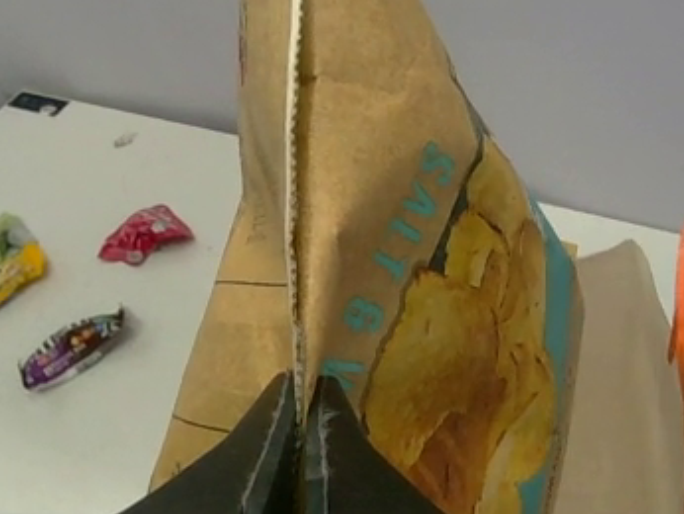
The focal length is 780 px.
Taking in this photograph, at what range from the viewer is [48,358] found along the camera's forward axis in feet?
2.447

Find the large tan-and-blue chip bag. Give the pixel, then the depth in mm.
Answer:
[400, 214], 144 mm

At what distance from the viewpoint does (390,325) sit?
14.6cm

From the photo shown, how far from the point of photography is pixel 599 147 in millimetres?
690

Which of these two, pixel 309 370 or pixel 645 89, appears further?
pixel 645 89

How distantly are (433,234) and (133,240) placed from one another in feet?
2.395

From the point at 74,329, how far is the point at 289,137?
686mm

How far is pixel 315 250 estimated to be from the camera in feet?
0.426

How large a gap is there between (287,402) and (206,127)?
908 millimetres

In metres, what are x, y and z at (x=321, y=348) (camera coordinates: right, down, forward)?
(-0.004, 0.016, 0.132)

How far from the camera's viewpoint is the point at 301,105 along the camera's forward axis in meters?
0.130

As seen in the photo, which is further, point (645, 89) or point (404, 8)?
point (645, 89)

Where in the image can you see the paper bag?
(621, 392)

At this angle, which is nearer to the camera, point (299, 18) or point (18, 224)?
point (299, 18)

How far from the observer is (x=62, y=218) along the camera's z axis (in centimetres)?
93.4

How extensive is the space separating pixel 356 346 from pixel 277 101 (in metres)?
0.045

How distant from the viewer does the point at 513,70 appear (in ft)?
2.229

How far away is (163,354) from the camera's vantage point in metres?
0.748

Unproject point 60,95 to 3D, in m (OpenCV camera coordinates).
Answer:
(-0.405, -0.231, 1.124)
